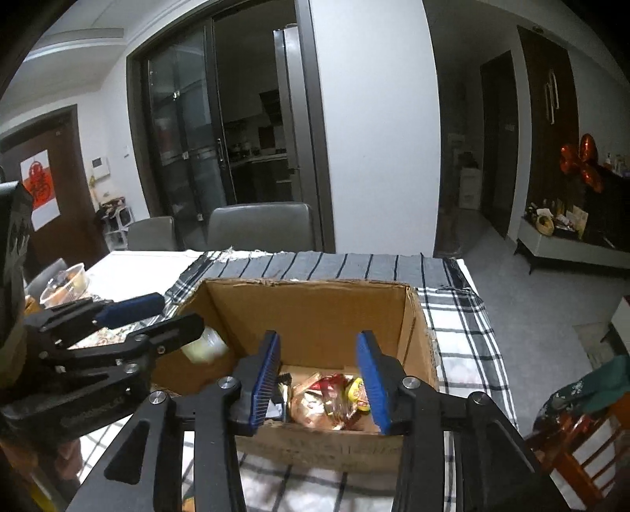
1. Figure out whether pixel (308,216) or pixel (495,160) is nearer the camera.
pixel (308,216)
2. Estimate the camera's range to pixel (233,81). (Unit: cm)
268.6
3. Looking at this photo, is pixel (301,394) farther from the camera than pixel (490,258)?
No.
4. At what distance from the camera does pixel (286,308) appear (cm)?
26.2
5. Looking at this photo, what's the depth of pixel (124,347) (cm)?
8.4
